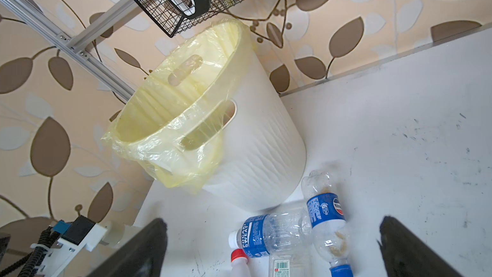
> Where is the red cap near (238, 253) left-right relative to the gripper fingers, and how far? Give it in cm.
From here, 6.7 centimetres left.
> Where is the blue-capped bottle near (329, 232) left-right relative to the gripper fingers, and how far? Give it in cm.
From here, 8.7 centimetres right.
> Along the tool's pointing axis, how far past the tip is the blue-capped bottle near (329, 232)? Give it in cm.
15.7 centimetres ahead.
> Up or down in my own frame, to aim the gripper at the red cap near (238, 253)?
Move down.
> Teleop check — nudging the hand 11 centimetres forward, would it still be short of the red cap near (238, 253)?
yep
